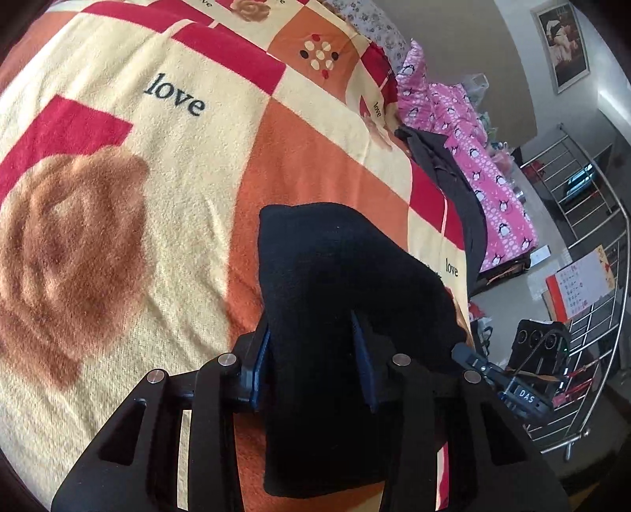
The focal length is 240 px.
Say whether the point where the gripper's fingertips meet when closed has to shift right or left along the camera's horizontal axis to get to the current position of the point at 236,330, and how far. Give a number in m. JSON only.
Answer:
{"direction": "left", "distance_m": 0.039}

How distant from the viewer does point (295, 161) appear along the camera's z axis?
20.6cm

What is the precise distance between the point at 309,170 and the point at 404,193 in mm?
182

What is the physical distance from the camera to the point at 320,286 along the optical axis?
115mm

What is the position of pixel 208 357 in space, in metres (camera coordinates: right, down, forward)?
(-0.050, 0.048, 0.103)

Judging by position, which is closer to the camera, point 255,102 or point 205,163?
point 205,163

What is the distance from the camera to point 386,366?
0.079 metres

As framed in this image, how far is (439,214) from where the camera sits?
1.334 ft

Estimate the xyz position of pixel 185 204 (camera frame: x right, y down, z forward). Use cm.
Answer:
(-7.4, -3.1, 12.7)

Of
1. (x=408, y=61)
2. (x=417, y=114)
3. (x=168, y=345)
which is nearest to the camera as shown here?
(x=168, y=345)

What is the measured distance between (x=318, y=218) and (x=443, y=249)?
37.6cm

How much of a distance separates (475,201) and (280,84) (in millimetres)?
775

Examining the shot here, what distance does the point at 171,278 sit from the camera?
0.106 meters

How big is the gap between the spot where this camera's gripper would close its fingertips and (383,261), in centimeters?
5.3

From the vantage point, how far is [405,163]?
339 millimetres

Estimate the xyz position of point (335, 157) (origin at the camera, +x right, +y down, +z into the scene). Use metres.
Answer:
(0.025, -0.107, 0.244)

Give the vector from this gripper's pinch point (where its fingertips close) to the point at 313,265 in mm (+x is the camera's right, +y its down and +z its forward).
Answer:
(1, -31, -13)

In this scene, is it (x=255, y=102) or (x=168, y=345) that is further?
(x=255, y=102)

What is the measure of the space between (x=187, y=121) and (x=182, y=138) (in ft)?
0.054

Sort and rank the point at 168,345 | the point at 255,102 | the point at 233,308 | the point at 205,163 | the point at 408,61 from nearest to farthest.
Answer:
the point at 168,345
the point at 233,308
the point at 205,163
the point at 255,102
the point at 408,61

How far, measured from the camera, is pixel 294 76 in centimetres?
21.2

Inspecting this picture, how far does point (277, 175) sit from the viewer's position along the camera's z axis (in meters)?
0.188

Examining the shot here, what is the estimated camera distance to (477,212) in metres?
0.685

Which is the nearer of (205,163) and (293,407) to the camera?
(293,407)

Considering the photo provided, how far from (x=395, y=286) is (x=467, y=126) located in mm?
1277

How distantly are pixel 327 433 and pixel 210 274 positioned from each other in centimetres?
10.0

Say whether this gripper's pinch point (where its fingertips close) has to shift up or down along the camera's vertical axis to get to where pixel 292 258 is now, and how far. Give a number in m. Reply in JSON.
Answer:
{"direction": "up", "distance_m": 0.035}
